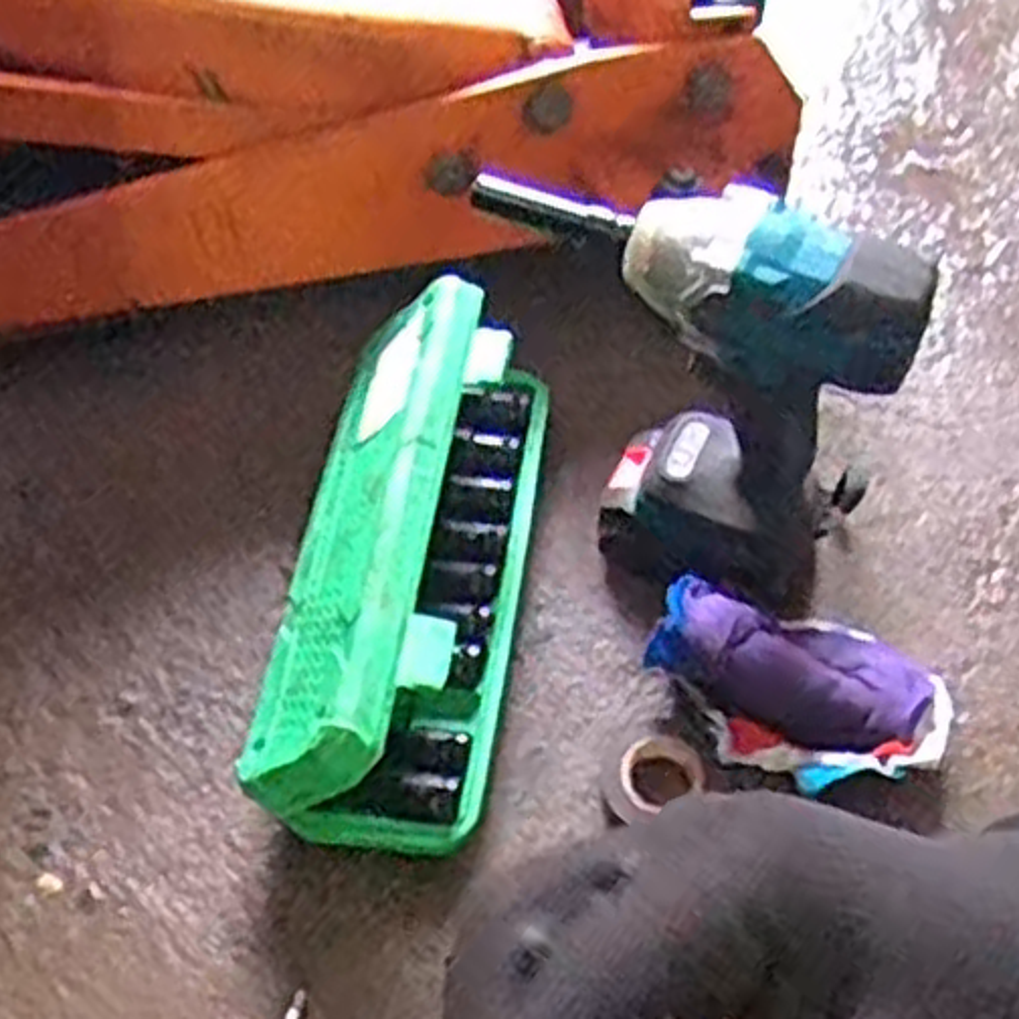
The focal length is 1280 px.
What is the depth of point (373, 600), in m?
0.594
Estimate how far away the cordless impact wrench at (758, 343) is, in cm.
63.1
